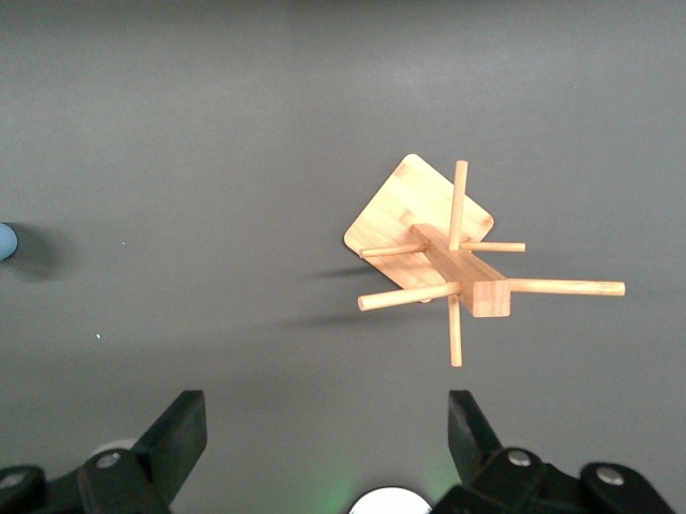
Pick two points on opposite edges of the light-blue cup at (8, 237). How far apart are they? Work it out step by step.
Physical size ≈ 4.6 cm
Edges: (8, 226), (8, 257)
Size in the image = 257 - 226 = 31 px
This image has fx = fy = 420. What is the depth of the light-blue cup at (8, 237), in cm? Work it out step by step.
Distance = focal length × physical size / size in the image = 420 × 4.6 / 31 = 62.3 cm
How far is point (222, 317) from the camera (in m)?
0.633
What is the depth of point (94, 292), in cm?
63.0
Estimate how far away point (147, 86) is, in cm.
57.6
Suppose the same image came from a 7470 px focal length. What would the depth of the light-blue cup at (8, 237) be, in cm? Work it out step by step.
Distance = focal length × physical size / size in the image = 7470 × 4.6 / 31 = 1108.5 cm
